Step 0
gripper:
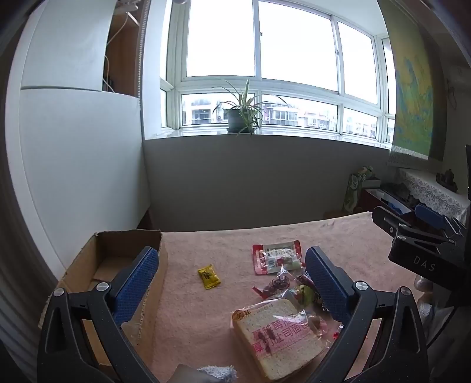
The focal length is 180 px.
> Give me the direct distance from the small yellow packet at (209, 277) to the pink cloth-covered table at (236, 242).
119 millimetres
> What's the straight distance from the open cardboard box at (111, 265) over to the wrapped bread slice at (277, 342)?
330 millimetres
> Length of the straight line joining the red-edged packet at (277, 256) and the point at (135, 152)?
661 millimetres
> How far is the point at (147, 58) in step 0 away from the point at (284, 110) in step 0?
1239 millimetres
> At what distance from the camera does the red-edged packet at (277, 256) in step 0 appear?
332 millimetres
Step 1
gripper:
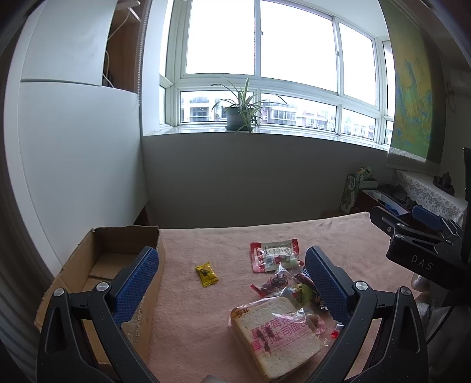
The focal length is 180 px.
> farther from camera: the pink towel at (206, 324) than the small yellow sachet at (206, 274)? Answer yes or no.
No
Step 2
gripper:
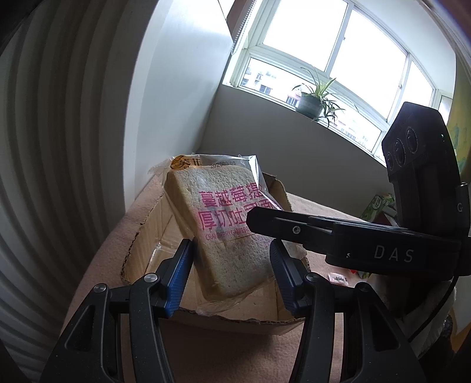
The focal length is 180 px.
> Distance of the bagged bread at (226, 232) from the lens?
117 millimetres
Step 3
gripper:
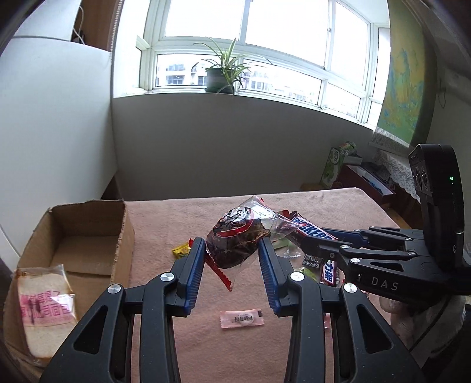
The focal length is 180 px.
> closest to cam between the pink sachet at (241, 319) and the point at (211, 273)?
The pink sachet at (241, 319)
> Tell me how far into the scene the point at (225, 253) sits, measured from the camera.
111 millimetres
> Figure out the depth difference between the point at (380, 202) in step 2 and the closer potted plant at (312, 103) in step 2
120 millimetres
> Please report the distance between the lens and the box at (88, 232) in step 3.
229 millimetres
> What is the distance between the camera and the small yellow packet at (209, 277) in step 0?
293 millimetres
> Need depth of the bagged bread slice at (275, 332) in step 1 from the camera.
165 millimetres
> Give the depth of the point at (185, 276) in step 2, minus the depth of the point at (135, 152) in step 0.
-569 millimetres
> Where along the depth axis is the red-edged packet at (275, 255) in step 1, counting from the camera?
333 millimetres
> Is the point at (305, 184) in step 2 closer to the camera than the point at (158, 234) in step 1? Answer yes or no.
No
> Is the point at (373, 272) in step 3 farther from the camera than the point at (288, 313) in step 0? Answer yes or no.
No
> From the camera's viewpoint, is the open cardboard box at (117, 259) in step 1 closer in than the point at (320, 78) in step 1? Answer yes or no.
Yes
